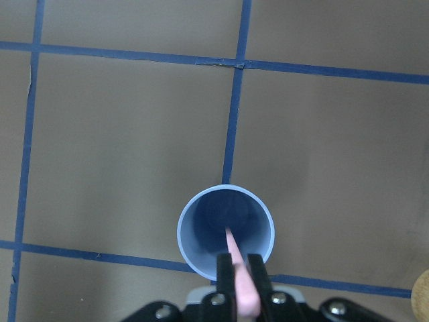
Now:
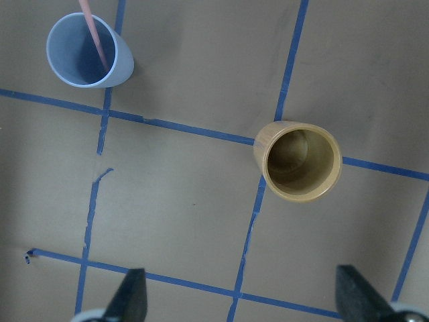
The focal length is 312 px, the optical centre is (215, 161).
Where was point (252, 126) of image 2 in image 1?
[407, 274]
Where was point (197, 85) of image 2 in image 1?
[331, 229]
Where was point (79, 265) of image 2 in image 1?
out of view
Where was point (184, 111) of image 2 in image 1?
[316, 261]
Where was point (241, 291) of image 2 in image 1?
out of view
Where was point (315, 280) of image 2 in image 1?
out of view
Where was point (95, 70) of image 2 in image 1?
[204, 222]
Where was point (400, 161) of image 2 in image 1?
out of view
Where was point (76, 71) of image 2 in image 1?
[195, 240]
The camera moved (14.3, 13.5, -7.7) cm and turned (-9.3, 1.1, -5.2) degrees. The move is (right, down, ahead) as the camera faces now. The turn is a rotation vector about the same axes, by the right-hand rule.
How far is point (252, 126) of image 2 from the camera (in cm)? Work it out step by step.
Same point in image 1: (407, 274)
Lens distortion: small
Corrected for the turn = (407, 274) rotated by (9.3, -1.1, 5.2) degrees = (382, 234)
Disparity in x = 382 - 252 = 130 px
Pixels from centre = 382 - 215 = 167 px
Depth = (focal length * move right - pixels from centre * move ahead) / disparity = (312 * 14.3 - 167 * (-7.7)) / 130 = (4461.6 - (-1285.9)) / 130 = 5747.5 / 130 = 44.2 cm
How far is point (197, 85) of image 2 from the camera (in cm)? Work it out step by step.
Same point in image 1: (331, 229)
Lens distortion: small
Corrected for the turn = (331, 229) rotated by (9.3, -1.1, 5.2) degrees = (317, 187)
Disparity in x = 317 - 197 = 120 px
Pixels from centre = 317 - 215 = 102 px
Depth = (focal length * move right - pixels from centre * move ahead) / disparity = (312 * 14.3 - 102 * (-7.7)) / 120 = (4461.6 - (-785.4)) / 120 = 5247 / 120 = 43.7 cm
